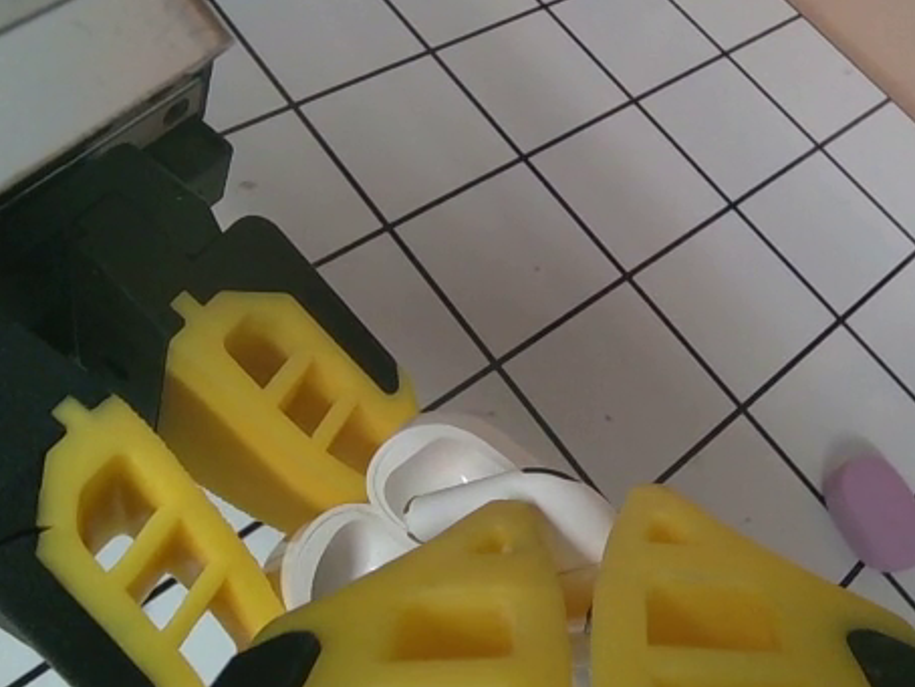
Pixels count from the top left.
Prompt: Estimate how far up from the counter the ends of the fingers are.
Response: I'd estimate 29.2 cm.

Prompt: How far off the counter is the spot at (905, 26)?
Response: Its height is 4.8 cm.

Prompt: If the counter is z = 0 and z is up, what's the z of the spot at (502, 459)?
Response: It's 26.5 cm up.

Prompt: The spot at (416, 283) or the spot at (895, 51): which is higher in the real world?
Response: It's the spot at (895, 51).

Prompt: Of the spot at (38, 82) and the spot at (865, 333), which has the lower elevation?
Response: The spot at (865, 333) is lower.

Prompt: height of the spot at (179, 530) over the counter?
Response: Its height is 26.2 cm.

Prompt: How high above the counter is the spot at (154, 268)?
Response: It's 27.4 cm up.

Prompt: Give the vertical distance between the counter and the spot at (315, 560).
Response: It's 25.4 cm up.

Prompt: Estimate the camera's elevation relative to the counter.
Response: It's 38.5 cm up.

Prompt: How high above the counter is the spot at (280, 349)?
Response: It's 26.0 cm up.

